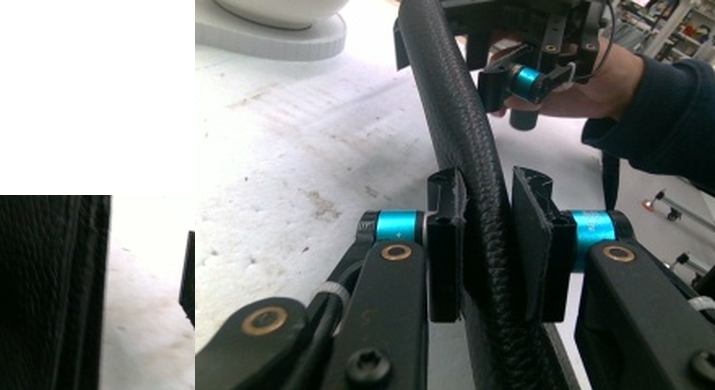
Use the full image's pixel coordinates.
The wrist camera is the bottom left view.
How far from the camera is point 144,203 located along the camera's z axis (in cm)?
23.5

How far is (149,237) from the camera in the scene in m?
0.212

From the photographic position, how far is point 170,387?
150 mm

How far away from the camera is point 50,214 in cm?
10.8

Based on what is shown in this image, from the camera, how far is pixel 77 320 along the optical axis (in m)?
0.115

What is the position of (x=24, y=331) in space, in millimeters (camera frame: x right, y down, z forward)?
(-25, 13, 115)

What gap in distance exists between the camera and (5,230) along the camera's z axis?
0.114m

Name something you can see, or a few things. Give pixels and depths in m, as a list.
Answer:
- wallet (23, 199): 0.112 m

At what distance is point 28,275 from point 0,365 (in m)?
0.034

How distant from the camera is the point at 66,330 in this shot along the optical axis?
115 millimetres

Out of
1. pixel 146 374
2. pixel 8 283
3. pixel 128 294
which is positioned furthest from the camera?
pixel 128 294

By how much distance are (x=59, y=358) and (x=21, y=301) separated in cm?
2.3

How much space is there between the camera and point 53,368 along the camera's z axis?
113 millimetres

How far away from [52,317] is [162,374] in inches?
2.58

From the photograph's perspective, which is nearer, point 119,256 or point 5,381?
point 5,381

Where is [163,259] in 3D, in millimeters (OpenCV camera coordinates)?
(36, -18, 199)

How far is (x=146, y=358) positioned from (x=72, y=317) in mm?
57

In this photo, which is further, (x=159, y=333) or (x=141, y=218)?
(x=141, y=218)
